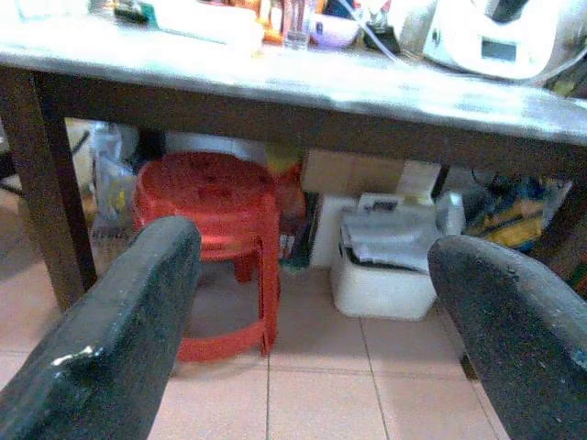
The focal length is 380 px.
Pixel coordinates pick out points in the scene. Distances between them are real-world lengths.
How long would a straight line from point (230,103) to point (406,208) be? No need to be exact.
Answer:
31 inches.
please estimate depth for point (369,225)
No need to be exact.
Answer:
43 inches.
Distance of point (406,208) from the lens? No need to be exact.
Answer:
46 inches.
